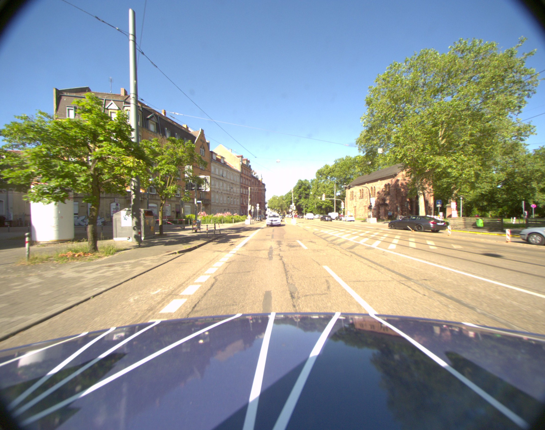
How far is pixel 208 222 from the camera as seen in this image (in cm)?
3050

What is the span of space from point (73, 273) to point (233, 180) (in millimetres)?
51811

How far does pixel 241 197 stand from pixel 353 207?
3333 cm

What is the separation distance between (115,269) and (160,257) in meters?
1.56

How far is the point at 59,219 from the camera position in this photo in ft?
30.2

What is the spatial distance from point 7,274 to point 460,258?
595 inches

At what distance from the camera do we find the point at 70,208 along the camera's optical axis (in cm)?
964

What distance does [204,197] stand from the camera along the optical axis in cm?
4335

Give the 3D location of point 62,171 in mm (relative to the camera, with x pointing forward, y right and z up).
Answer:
(6444, -7109, 1552)

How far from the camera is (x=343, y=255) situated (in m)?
8.05

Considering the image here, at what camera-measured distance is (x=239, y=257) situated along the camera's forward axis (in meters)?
7.60

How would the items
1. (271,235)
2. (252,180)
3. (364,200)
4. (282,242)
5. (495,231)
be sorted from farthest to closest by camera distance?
(252,180) > (364,200) > (495,231) > (271,235) > (282,242)

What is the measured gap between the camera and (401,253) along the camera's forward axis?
8605 mm

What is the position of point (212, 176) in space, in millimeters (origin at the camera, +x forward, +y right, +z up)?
(46325, -14698, 9747)

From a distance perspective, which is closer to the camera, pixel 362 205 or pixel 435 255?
pixel 435 255

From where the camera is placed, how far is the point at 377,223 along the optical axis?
110 feet

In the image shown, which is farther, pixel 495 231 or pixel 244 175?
pixel 244 175

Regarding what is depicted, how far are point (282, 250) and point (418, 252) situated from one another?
20.4 ft

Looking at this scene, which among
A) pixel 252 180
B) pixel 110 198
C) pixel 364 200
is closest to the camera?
pixel 110 198

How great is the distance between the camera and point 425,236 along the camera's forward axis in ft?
47.2

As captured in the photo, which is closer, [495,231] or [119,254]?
[119,254]

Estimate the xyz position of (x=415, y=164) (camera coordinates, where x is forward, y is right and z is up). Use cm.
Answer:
(2374, 1762, 647)

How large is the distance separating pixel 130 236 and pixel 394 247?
1366cm
